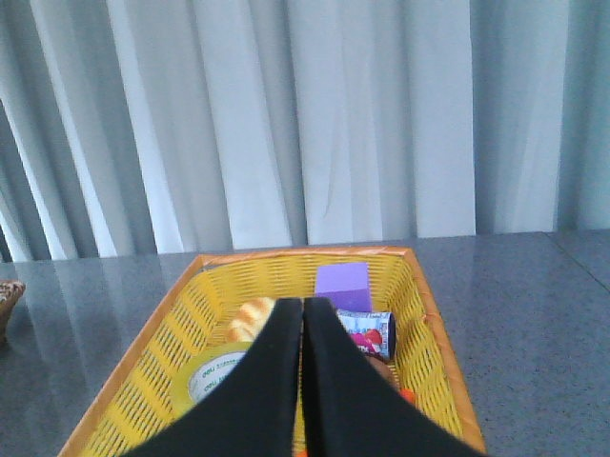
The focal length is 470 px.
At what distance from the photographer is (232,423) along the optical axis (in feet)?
0.21

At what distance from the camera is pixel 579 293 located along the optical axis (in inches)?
22.99

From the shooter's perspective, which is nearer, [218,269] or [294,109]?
[218,269]

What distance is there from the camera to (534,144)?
0.68m

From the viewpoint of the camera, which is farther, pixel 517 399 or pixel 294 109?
pixel 294 109

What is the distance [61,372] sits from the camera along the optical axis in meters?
0.52

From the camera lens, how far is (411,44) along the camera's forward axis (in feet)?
2.10

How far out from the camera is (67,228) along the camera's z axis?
811 mm

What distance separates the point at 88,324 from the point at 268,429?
2.025 feet

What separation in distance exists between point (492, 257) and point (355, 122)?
27.9 centimetres

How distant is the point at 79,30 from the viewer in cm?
68.1

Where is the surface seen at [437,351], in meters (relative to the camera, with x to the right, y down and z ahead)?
(0.118, 0.117, 0.411)

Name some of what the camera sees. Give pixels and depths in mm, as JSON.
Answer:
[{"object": "tape", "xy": [210, 374], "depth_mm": 429}]

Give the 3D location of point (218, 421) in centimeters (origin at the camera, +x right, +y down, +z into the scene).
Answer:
(-1.1, 2.7, 6.4)

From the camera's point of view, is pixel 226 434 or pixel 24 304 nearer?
pixel 226 434

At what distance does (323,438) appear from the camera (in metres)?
0.06

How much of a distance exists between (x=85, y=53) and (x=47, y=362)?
434 mm

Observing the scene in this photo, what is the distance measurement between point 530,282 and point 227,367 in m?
0.41
